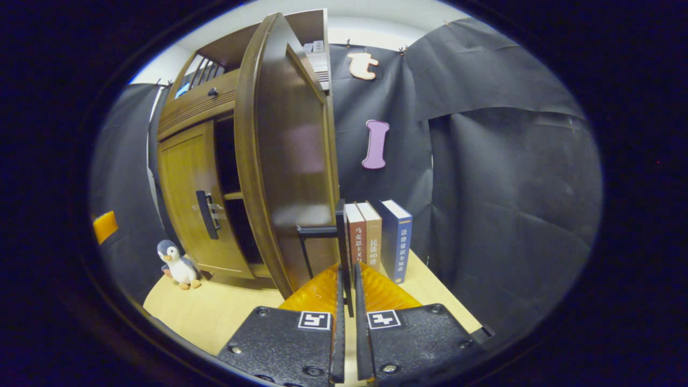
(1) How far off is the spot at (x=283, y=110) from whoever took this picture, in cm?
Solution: About 10.9 centimetres
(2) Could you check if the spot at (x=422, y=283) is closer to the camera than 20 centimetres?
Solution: No
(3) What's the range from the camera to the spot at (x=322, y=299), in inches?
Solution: About 3.3 inches
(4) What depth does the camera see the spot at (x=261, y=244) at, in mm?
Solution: About 95 millimetres
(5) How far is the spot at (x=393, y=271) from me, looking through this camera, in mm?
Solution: About 371 millimetres
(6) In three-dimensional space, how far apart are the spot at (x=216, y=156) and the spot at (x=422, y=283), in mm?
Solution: About 568 millimetres
